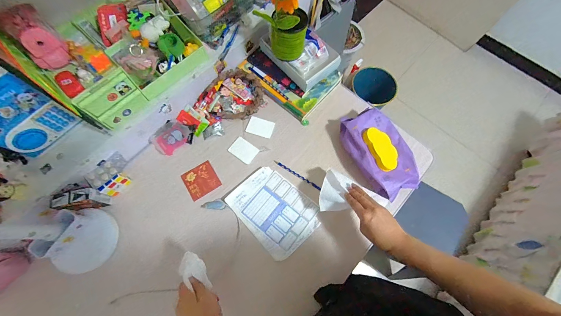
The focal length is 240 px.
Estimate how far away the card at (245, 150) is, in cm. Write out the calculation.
Edges: (233, 142), (254, 158)
Physical size: about 7.0 cm
Size in the image = sqrt((254 - 233)^2 + (158 - 142)^2) = 26 px
Depth = focal length * physical size / size in the image = 240 * 7.0 / 26 = 64.6 cm
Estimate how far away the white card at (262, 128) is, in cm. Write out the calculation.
Edges: (247, 123), (273, 131)
Physical size: about 7.4 cm
Size in the image = sqrt((273 - 247)^2 + (131 - 123)^2) = 27 px
Depth = focal length * physical size / size in the image = 240 * 7.4 / 27 = 65.8 cm
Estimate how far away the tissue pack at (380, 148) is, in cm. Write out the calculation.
Edges: (358, 113), (414, 188)
Physical size: about 24.0 cm
Size in the image = sqrt((414 - 358)^2 + (188 - 113)^2) = 94 px
Depth = focal length * physical size / size in the image = 240 * 24.0 / 94 = 61.3 cm
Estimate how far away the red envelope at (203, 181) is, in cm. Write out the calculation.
Edges: (186, 189), (215, 172)
Physical size: about 8.6 cm
Size in the image = sqrt((215 - 186)^2 + (189 - 172)^2) = 34 px
Depth = focal length * physical size / size in the image = 240 * 8.6 / 34 = 60.7 cm
